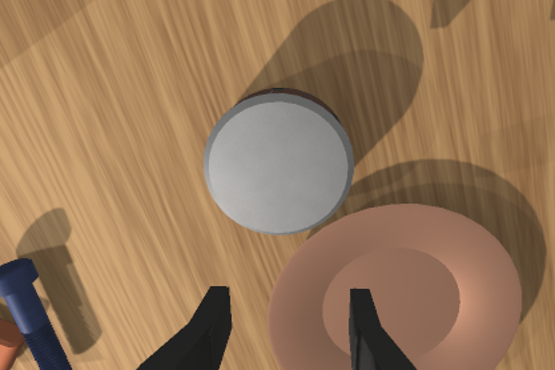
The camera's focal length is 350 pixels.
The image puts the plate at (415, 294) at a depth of 25.9cm.
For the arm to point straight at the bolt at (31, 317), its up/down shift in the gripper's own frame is 6.0cm down.
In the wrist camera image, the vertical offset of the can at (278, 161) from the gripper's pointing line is 5.3cm up.
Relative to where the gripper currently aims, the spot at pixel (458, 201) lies 10.9cm right and 0.9cm up.
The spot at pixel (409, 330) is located 15.0cm from the end effector's fingertips.
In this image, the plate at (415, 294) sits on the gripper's right.
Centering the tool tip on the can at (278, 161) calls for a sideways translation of 1.0cm left.
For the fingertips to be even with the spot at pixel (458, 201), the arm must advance 9.1cm.
